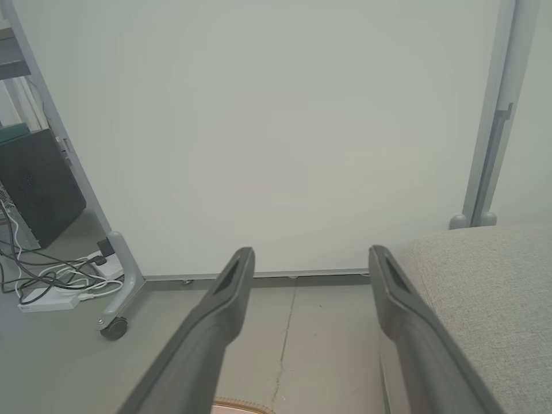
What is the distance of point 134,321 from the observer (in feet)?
2.81

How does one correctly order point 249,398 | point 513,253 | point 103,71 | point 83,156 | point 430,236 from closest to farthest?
point 513,253 → point 430,236 → point 249,398 → point 103,71 → point 83,156

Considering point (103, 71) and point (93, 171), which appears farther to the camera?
point (93, 171)

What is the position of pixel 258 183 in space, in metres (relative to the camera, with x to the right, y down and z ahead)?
(-0.042, -0.057, 0.723)

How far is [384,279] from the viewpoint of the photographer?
0.09m

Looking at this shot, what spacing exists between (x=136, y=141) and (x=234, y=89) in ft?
0.90

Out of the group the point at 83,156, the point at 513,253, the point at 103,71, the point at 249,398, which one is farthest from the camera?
the point at 83,156

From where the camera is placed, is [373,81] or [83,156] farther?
[83,156]

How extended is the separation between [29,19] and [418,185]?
0.92 meters

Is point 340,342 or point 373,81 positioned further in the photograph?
point 340,342

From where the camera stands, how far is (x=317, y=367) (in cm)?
61.6

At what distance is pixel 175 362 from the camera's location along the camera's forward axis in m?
0.06

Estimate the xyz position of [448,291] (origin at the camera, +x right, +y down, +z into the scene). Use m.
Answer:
(0.213, 0.104, 0.319)

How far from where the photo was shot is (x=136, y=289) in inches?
34.98

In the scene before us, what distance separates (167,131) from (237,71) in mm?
218

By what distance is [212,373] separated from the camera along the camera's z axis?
0.07 meters

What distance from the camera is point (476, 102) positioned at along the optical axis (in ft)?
1.86

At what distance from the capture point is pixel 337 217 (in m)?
0.73

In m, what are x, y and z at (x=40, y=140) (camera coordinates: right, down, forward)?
(-1.172, -0.329, 1.540)

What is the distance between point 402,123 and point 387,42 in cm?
16.1

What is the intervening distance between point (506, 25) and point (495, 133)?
8.13 inches

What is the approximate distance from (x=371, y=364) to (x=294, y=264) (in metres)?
0.34

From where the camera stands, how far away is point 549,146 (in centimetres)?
57.1
